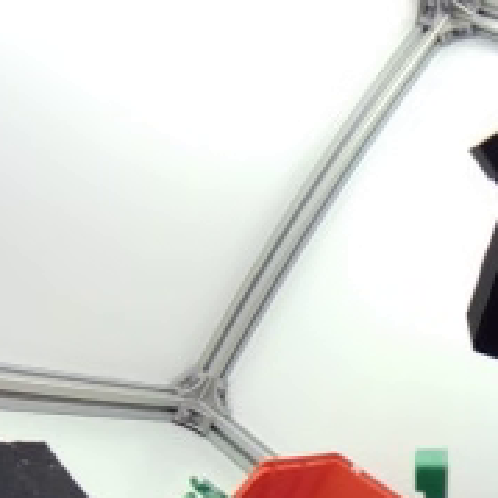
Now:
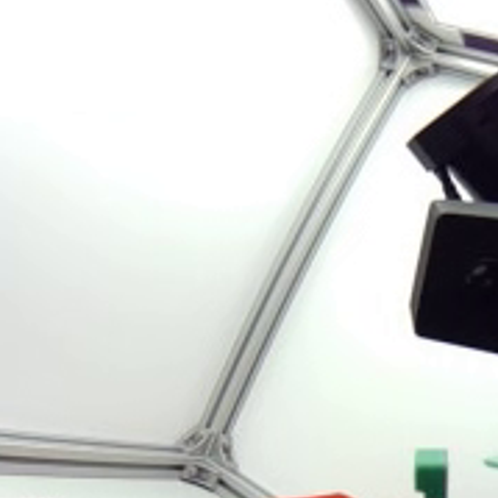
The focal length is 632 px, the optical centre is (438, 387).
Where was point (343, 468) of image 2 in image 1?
[338, 427]
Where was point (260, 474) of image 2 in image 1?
[254, 423]
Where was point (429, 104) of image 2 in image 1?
[467, 70]
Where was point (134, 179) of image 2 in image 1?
[156, 115]
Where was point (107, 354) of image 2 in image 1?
[110, 292]
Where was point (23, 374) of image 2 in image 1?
[23, 307]
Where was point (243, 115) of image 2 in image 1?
[273, 58]
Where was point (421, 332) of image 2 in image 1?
[479, 347]
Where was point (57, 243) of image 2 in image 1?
[69, 175]
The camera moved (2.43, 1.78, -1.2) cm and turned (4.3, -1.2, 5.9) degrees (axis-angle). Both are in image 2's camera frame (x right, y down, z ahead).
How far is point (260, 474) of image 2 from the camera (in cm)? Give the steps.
Same point in image 1: (254, 423)
Lens distortion: too large to triangulate
Depth by eye: about 93.7 cm
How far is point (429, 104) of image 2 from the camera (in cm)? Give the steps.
Same point in image 1: (467, 70)
Lens distortion: too large to triangulate
Depth by eye: about 92.5 cm
